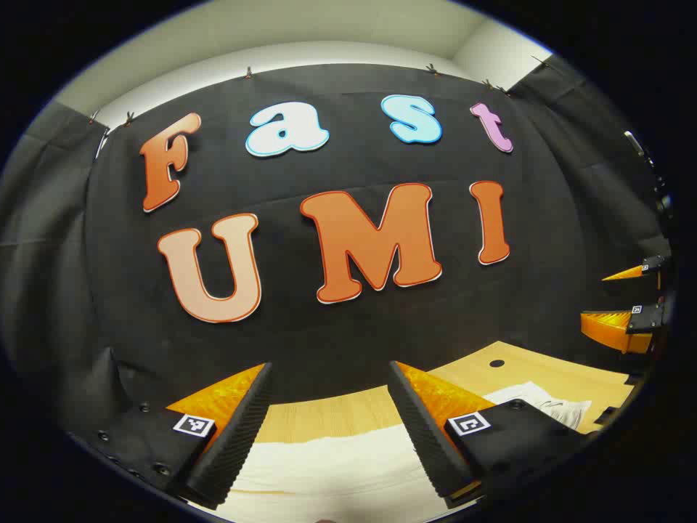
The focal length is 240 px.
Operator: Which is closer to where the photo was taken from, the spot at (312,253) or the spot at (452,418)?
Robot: the spot at (452,418)
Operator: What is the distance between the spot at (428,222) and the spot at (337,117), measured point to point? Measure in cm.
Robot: about 48.5 cm
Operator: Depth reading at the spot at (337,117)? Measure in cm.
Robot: about 62.3 cm
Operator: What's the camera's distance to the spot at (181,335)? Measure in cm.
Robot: about 59.0 cm
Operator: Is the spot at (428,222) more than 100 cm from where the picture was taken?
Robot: no
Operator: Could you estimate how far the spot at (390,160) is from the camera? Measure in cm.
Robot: about 64.9 cm
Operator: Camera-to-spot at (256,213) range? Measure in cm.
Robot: about 60.6 cm
